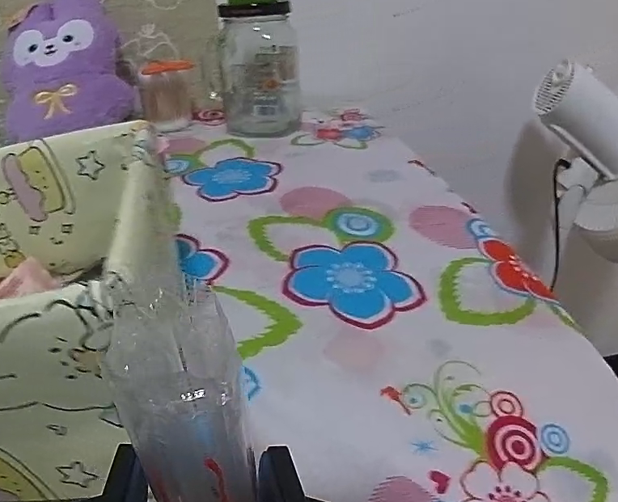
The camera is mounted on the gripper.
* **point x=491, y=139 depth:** 28.9 in
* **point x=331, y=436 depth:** 7.6 in
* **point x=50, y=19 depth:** 18.4 in
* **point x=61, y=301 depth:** 4.4 in
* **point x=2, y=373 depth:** 4.5 in
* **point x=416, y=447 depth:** 7.5 in
